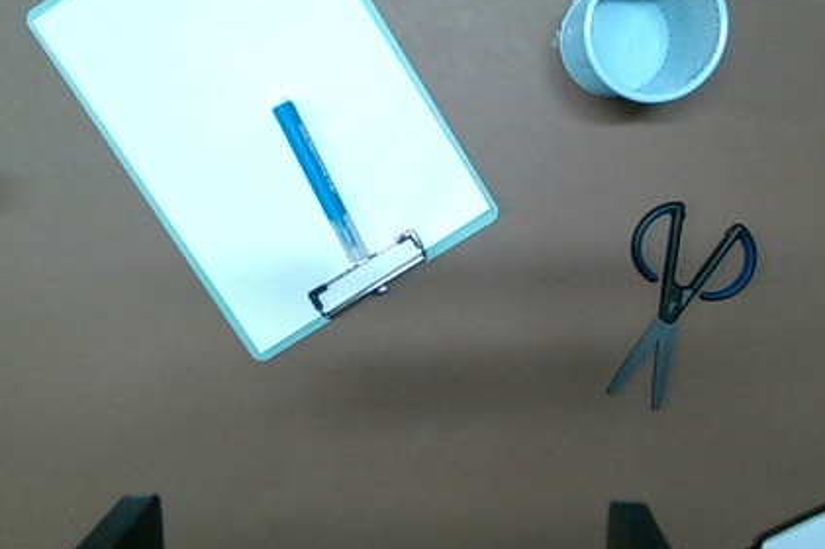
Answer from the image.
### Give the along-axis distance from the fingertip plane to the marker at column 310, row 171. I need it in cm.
40.4 centimetres.

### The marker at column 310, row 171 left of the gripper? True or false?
True.

